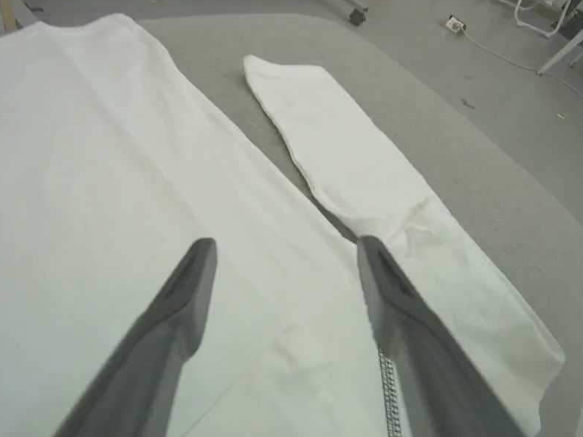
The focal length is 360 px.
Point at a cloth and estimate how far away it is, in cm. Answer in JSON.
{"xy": [371, 190], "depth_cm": 26.5}
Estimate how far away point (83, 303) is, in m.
0.156
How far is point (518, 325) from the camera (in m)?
0.239
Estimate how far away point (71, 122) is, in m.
0.216
